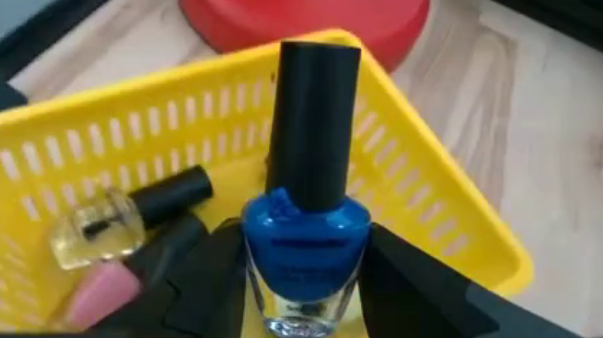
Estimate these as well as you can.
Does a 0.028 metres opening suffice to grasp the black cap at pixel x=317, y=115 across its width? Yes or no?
Yes
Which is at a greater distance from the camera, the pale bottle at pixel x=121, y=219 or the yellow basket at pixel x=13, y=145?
The pale bottle
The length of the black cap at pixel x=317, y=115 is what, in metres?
0.032 metres
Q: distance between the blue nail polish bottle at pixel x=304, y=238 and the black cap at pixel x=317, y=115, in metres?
0.024 metres
